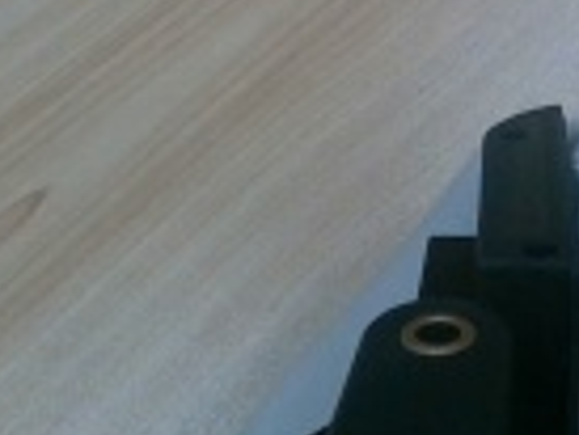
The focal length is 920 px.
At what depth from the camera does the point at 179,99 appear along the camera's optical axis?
19.1cm

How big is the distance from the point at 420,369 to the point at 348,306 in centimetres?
9.6

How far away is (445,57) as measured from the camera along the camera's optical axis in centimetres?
18.0

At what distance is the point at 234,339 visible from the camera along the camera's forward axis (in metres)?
0.166

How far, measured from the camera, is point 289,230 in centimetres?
17.3

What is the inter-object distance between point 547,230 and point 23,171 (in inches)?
5.25

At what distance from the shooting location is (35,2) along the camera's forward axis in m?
0.211

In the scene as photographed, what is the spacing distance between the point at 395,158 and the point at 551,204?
90 millimetres

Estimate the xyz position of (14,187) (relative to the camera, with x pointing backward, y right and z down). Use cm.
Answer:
(-19.1, -5.0, -0.6)

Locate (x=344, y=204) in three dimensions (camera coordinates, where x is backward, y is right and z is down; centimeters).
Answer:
(-17.2, 1.1, -0.2)

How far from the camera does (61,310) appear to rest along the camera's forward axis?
177 mm

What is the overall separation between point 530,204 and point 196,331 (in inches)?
3.71

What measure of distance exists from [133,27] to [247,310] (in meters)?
0.070

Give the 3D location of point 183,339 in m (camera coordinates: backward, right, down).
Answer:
(-0.169, -0.017, 0.020)

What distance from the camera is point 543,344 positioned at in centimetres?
7.7

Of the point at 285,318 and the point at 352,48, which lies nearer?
the point at 285,318

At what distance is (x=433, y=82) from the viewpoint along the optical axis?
17.8cm

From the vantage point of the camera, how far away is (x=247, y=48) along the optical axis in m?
0.192
